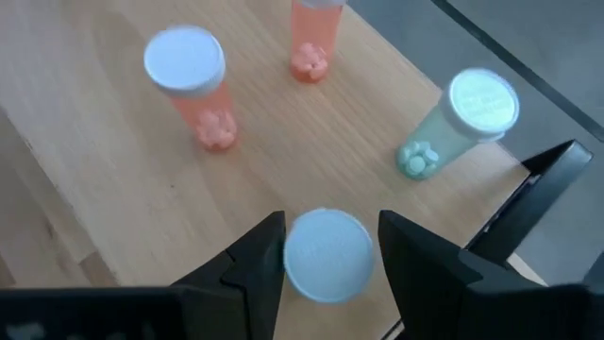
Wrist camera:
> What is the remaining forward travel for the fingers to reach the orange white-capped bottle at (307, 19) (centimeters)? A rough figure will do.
6cm
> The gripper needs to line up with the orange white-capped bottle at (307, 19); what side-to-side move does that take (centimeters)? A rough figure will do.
1cm to the left
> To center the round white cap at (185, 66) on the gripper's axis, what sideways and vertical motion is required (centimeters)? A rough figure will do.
5cm to the left, then 5cm up
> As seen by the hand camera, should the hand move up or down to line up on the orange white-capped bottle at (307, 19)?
up
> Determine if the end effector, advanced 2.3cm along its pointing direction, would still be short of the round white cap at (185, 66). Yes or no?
no
